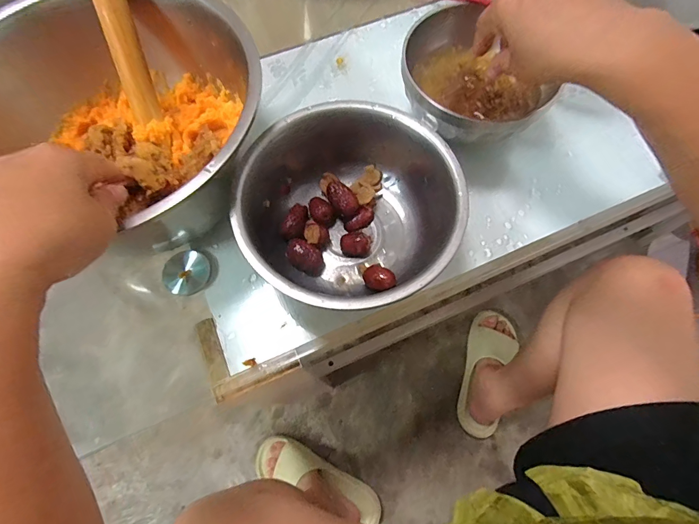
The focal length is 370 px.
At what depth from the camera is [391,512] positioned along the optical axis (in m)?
0.740

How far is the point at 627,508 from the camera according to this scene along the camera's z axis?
358 mm

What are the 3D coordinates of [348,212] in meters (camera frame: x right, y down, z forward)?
(-0.001, -0.047, 0.353)

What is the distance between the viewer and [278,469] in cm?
72.9

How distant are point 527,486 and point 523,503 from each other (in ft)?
0.108

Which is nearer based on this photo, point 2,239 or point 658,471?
point 2,239

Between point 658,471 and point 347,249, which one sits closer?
point 347,249

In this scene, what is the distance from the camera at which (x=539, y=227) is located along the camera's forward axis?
1.229 ft

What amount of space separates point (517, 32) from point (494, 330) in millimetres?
674

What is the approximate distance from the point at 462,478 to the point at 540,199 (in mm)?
631

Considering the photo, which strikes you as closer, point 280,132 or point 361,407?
point 280,132

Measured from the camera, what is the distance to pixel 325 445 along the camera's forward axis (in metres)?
0.787

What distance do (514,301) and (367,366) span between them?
0.388 meters

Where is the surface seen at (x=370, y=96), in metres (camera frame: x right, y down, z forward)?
(0.024, -0.195, 0.437)

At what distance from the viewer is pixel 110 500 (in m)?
0.741

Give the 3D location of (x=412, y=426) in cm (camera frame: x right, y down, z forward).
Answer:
(13.7, 35.5, 80.3)

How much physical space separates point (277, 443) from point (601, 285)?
64.4 centimetres

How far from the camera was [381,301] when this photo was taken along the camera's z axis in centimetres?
28.1

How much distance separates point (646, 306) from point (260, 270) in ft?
1.477

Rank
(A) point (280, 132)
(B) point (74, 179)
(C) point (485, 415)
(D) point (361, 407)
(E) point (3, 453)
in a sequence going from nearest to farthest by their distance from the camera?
(E) point (3, 453) → (B) point (74, 179) → (A) point (280, 132) → (C) point (485, 415) → (D) point (361, 407)

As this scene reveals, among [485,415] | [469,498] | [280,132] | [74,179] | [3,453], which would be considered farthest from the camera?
[485,415]

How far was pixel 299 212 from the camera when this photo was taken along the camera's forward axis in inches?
13.94

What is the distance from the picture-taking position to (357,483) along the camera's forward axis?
2.338ft
